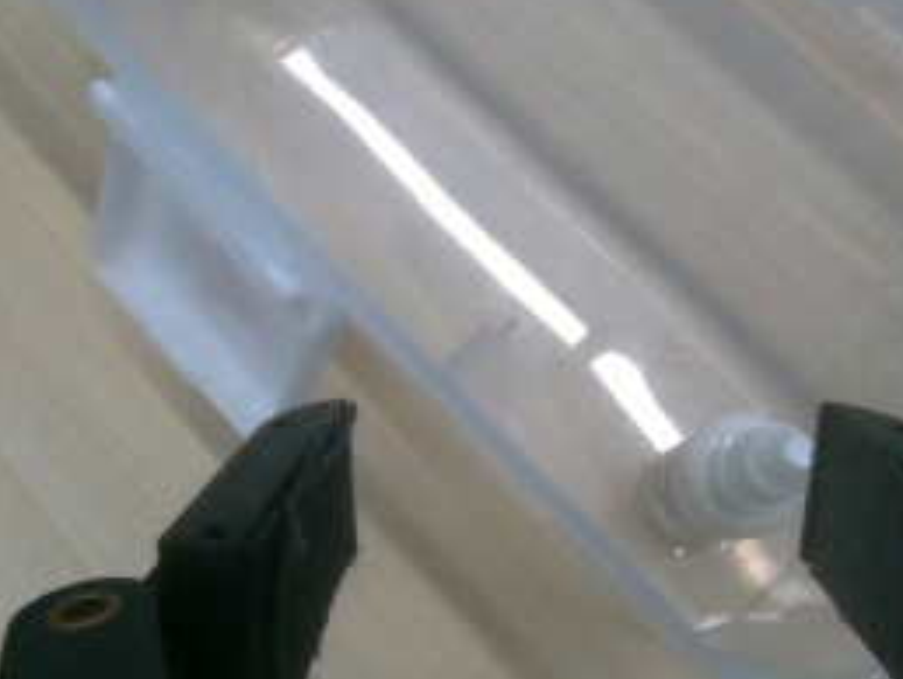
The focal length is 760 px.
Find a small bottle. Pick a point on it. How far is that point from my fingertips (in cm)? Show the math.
Where the fingertips would meet: pixel (569, 442), depth ~ 11.2 cm
Small bottle: pixel (726, 484), depth ~ 21.0 cm
Forward = object depth - fingertip depth = 21.0 - 11.2 = 9.8 cm
Right of the fingertips ~ 5.1 cm
Down from the fingertips ~ 1.7 cm
Straight-line distance = sqrt(forward**2 + right**2 + down**2) = sqrt(9.8**2 + 5.1**2 + 1.7**2) = 11.2 cm
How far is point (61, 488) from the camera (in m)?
0.23
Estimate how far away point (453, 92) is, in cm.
26.1
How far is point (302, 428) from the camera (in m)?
0.09
